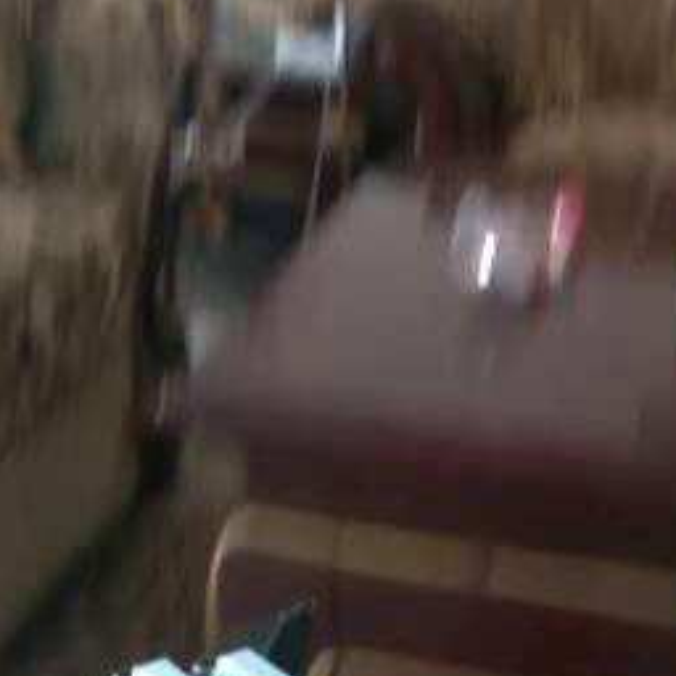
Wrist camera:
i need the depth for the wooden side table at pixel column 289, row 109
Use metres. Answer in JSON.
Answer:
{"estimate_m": 1.957}
